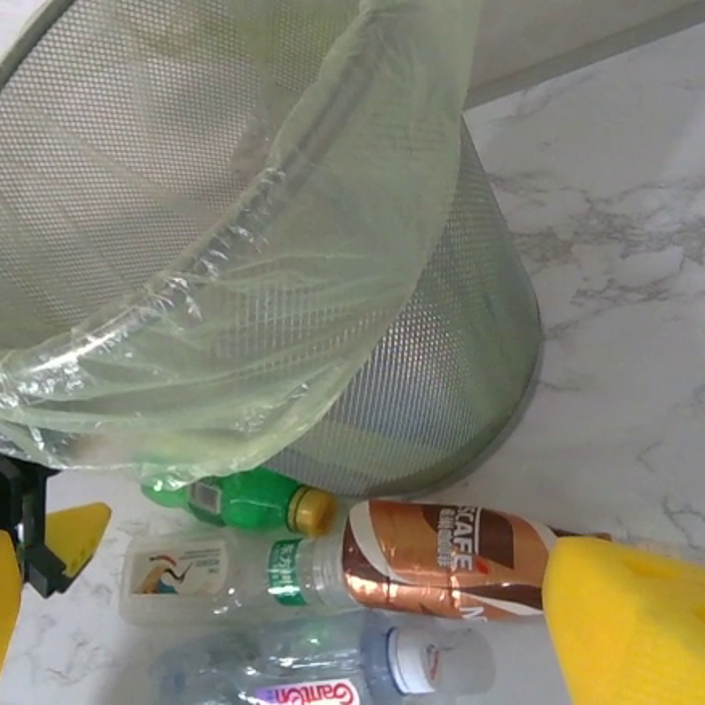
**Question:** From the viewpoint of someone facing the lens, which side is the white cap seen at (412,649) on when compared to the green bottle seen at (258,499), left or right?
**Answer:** left

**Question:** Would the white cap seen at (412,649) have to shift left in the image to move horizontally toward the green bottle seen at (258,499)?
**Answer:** yes

